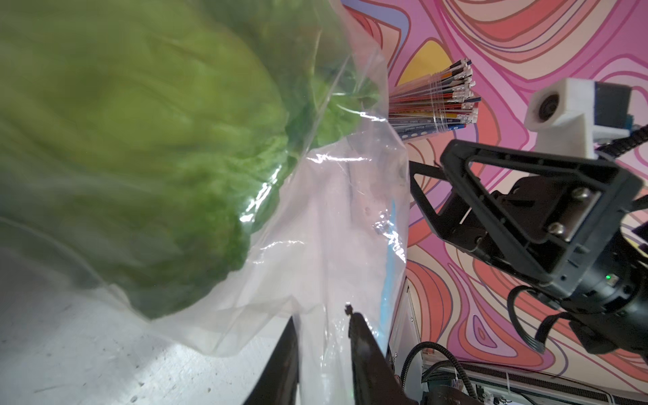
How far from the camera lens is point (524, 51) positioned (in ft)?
1.18

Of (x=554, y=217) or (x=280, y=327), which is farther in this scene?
(x=280, y=327)

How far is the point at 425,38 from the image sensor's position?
41.7cm

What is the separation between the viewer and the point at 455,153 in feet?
0.46

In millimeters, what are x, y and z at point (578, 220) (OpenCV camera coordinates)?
(140, 11, 125)

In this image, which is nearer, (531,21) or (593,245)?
(593,245)

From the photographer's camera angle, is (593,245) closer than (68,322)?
No

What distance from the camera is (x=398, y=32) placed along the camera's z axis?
43.4cm

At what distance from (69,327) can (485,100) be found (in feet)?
1.79

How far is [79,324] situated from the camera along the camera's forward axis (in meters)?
0.11

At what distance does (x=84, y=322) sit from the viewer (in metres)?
0.11

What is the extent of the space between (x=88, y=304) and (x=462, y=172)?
0.21m

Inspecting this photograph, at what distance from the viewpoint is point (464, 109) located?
302 millimetres

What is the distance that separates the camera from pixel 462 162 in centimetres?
14.2

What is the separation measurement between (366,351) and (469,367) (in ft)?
2.41

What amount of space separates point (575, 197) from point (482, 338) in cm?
58.3

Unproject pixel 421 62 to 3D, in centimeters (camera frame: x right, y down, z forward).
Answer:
(18.2, -24.3, 43.1)

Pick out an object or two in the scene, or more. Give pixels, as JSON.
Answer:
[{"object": "cabbages", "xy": [140, 158]}]
